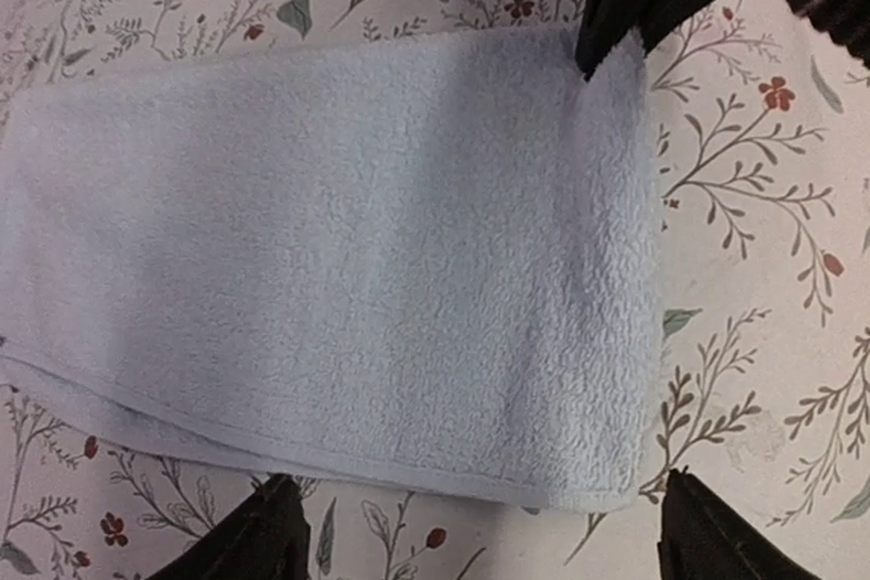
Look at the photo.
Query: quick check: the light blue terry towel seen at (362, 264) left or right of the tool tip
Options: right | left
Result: left
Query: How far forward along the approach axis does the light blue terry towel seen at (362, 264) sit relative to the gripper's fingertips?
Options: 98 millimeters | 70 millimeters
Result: 98 millimeters
